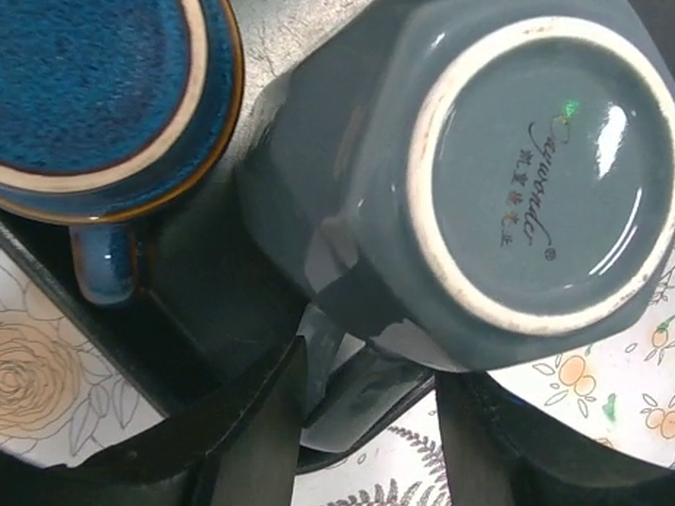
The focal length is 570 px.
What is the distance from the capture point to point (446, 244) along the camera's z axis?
0.081 meters

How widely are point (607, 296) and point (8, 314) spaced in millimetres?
167

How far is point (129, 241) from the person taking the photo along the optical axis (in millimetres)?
139

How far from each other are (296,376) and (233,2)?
116mm

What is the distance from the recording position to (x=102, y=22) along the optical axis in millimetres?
98

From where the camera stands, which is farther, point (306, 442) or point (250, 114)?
point (250, 114)

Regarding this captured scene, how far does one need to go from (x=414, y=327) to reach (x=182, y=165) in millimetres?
55

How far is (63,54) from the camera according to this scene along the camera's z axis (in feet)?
0.319

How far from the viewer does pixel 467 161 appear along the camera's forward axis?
0.081 meters

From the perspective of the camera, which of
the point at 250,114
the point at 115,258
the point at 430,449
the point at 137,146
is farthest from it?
the point at 430,449

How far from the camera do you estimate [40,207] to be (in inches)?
4.40

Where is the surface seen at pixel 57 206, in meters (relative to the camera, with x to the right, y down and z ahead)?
(-0.053, -0.009, 0.111)

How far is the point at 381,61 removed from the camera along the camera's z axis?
0.267ft

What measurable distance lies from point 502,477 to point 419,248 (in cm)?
3.2

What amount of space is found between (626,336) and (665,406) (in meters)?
0.041

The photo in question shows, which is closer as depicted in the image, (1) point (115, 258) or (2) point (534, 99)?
(2) point (534, 99)

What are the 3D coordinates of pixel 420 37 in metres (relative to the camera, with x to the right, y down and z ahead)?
(0.011, -0.029, 0.079)

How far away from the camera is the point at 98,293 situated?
0.141 meters

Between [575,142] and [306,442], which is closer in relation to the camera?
[575,142]

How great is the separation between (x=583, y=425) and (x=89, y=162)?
20.9 cm

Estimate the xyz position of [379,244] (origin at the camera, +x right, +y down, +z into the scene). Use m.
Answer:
(0.006, -0.001, 0.081)

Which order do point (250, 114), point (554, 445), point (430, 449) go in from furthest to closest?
1. point (430, 449)
2. point (250, 114)
3. point (554, 445)

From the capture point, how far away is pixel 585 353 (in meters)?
0.221
